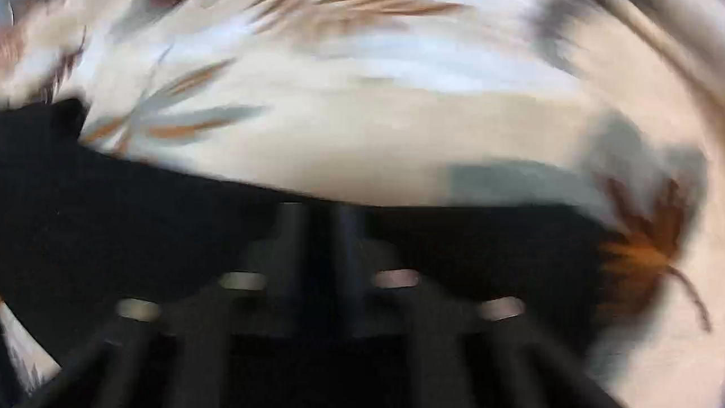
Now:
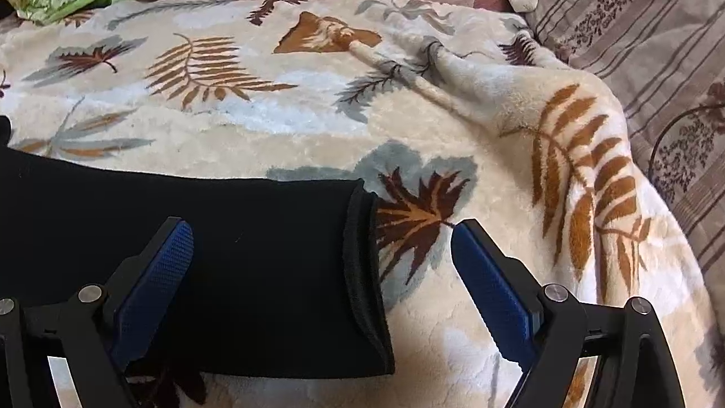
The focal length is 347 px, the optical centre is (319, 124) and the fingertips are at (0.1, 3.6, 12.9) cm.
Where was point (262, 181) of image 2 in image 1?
[445, 212]
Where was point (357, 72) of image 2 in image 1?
out of view
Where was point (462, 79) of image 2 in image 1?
[691, 16]
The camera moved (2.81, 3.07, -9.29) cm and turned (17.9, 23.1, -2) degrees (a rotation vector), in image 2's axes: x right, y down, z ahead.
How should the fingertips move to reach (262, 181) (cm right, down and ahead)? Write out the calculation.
Match in image 1: (445, 212)
Lens distortion: small
Without the rotation = (445, 212) rotated by (-17.9, -23.1, 2) degrees = (300, 335)
Parallax in y = 335 - 181 = 154 px
Pixels from centre = 335 - 124 = 211 px
Depth = (focal length * move down - pixels from centre * move ahead) / parallax = (347 * 3.07 - 211 * (-9.29)) / 154 = (1065.29 - (-1960.19)) / 154 = 3025.48 / 154 = 19.6 cm
Right of the camera = (x - centre x) * depth / focal length = (262 - 319) * 19.6 / 347 = -3.2 cm
Down from the camera = (y - centre y) * depth / focal length = (181 - 124) * 19.6 / 347 = 3.2 cm
Offset = (right, down, depth) - fingertips = (-3.2, 3.2, 19.6) - (0.1, 3.6, 12.9) = (-3.3, -0.4, 6.7) cm
Would closing now pinch that exact spot? no
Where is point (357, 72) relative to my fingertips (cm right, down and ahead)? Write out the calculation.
Match in image 1: out of view, so can't triangulate
Depth by eye: about 35.2 cm
Right of the camera = (x - centre x) * depth / focal length = (357 - 319) * 35.2 / 347 = 3.9 cm
Down from the camera = (y - centre y) * depth / focal length = (72 - 124) * 35.2 / 347 = -5.3 cm
Offset = (right, down, depth) - fingertips = (3.9, -5.3, 35.2) - (0.1, 3.6, 12.9) = (3.8, -8.9, 22.3) cm
Would closing now pinch that exact spot? no
